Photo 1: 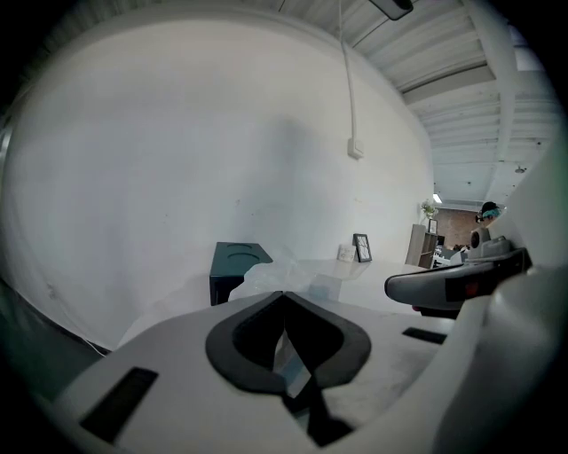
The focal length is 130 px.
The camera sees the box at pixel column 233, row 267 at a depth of 27 centimetres.
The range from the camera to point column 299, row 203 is 52 centimetres.
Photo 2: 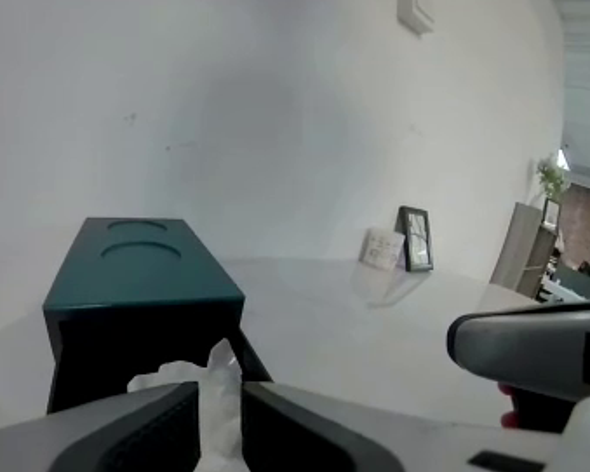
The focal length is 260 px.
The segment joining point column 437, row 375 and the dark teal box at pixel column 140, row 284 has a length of 33 centimetres.
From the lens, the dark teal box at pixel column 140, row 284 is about 17 centimetres away.
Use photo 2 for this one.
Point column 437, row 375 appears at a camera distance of 28 centimetres.
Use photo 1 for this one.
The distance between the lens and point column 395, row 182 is 79 centimetres.
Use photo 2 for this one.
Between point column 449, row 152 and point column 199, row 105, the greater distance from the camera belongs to point column 449, row 152.
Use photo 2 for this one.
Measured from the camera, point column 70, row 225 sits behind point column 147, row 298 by 12 centimetres.
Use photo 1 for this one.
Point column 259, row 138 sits 43 centimetres from the camera.
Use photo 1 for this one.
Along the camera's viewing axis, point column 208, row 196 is 40 centimetres out.
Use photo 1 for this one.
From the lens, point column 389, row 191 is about 77 centimetres away.
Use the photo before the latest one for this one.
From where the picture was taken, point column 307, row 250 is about 57 centimetres away.
